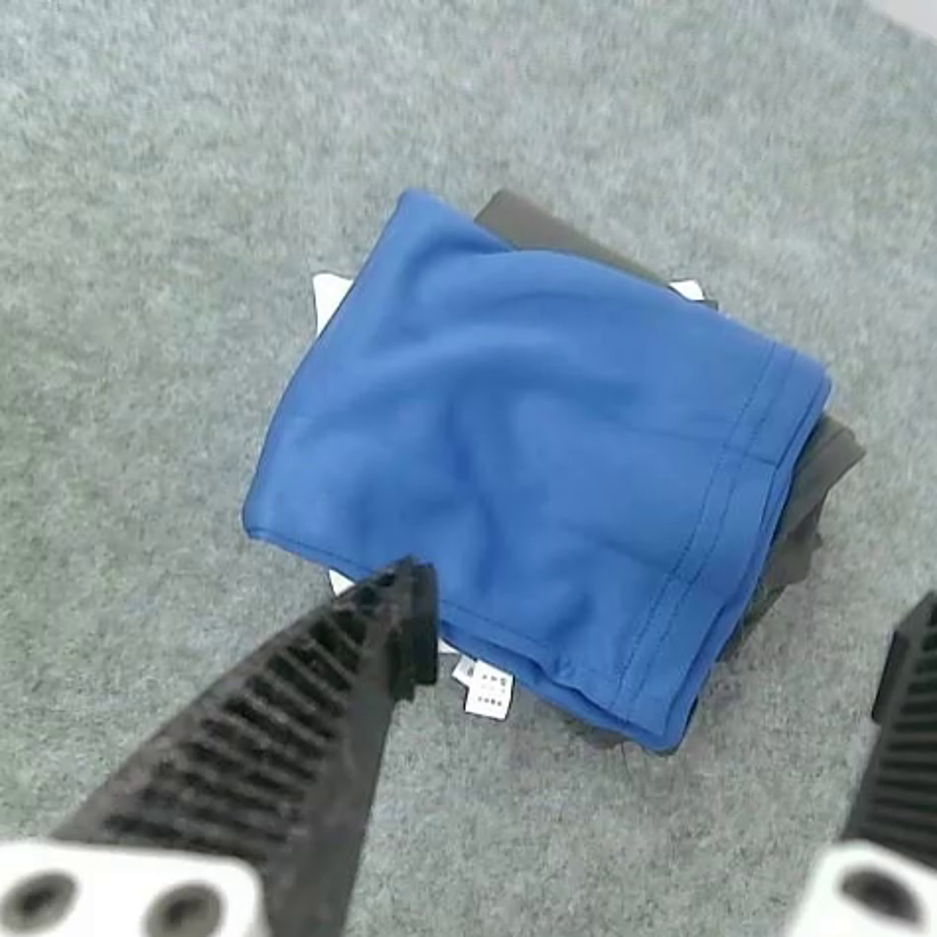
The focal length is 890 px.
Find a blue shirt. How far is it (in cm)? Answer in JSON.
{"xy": [545, 456], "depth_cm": 28.5}
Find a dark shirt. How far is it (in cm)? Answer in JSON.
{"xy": [825, 470], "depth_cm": 30.9}
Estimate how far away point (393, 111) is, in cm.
37.5
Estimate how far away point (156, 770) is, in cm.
8.8
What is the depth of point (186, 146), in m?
0.349
